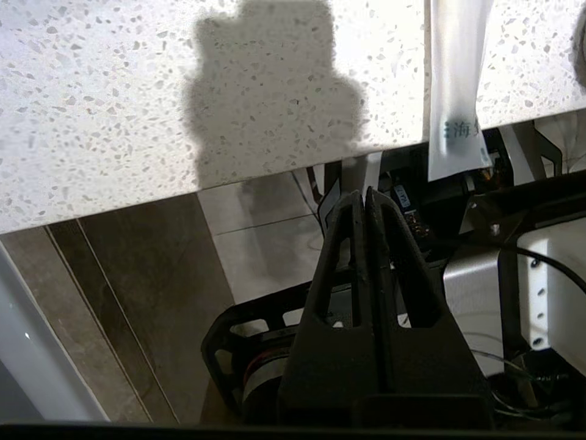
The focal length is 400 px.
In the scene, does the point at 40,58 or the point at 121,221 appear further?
the point at 121,221

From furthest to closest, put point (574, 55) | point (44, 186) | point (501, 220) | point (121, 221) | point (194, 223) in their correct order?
point (194, 223)
point (121, 221)
point (501, 220)
point (44, 186)
point (574, 55)

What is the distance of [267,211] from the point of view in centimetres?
121.2

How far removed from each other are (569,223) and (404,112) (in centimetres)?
23.4

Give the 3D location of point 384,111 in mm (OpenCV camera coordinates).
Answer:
(53, -62, 224)

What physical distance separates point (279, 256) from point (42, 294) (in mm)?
774

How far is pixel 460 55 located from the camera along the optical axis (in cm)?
20.7

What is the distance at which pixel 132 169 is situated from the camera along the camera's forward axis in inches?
9.39

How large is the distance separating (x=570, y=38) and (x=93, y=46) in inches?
10.06

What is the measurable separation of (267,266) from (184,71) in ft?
3.645

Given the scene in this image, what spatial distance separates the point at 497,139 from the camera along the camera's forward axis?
859mm

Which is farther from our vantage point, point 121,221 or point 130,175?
point 121,221

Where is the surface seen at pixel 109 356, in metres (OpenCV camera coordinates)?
(-0.274, 0.206, 0.621)

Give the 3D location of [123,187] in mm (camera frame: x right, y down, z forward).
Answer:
(-98, -19, 243)

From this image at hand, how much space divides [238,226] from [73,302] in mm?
669

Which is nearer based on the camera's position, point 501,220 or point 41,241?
point 501,220

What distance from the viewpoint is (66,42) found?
21.3 centimetres

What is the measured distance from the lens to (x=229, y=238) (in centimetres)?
124.8

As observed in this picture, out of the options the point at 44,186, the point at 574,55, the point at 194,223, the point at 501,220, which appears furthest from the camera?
the point at 194,223

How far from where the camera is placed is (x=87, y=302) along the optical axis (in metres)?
0.588

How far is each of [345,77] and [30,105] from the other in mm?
169

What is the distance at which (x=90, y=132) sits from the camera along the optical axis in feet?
0.756

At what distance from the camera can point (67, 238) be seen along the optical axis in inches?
22.69
